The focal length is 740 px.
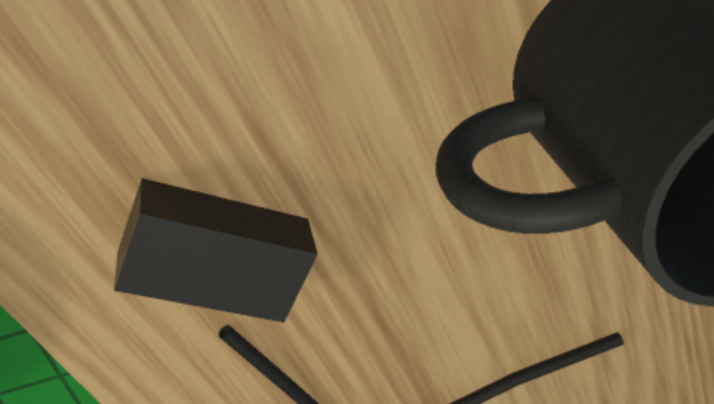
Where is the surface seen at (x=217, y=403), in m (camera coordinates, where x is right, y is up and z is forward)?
(-0.054, -0.077, 0.283)

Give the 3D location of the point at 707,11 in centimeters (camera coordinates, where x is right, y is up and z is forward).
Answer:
(8.4, 4.6, 18.2)

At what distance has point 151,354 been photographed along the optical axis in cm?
26.3

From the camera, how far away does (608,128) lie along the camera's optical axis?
0.597 feet

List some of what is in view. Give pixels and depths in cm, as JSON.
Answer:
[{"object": "mug", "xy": [655, 99], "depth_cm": 17.1}, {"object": "block", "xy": [214, 252], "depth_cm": 22.0}]

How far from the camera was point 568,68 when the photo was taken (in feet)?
0.660

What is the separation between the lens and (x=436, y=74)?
0.225 metres

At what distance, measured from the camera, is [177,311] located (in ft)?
0.835

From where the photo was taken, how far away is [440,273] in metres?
0.270

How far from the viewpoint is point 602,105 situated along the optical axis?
185 millimetres

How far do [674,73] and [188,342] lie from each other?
7.07 inches

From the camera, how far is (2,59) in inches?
7.66
